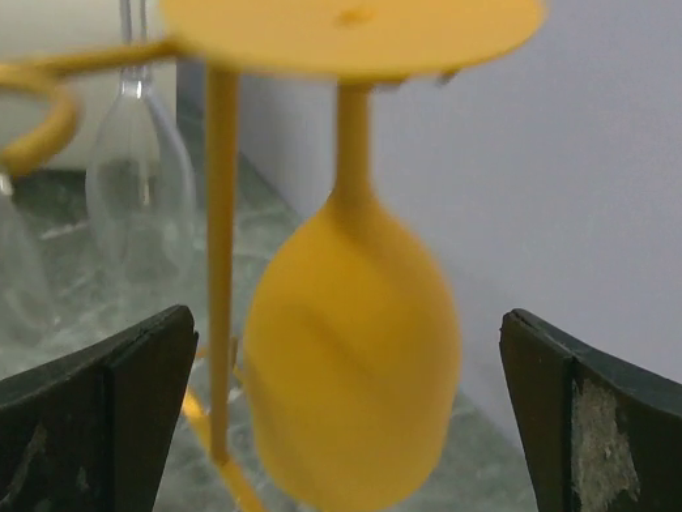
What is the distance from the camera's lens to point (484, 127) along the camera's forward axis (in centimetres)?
33.5

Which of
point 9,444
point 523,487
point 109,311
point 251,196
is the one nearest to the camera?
point 9,444

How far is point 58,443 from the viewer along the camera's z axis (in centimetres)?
8.3

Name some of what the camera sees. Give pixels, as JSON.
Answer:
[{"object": "yellow wine glass", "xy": [352, 389]}]

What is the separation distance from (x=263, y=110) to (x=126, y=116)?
1.086ft

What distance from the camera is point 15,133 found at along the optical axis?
15.93 inches

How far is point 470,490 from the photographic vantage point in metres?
0.392

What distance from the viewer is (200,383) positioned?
406mm

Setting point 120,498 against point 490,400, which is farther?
point 490,400

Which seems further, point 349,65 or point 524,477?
point 524,477

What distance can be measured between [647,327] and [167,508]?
0.327m

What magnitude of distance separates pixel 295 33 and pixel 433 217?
1.068 ft

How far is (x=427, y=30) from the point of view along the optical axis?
0.305ft

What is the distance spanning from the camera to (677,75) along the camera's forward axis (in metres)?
0.235

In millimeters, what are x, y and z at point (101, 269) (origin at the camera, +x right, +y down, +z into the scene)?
(-209, 12, 459)

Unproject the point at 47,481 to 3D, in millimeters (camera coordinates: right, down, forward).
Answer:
(-45, 34, 80)

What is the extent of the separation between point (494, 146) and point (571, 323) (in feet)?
0.425

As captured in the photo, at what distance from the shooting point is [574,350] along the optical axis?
0.103 metres
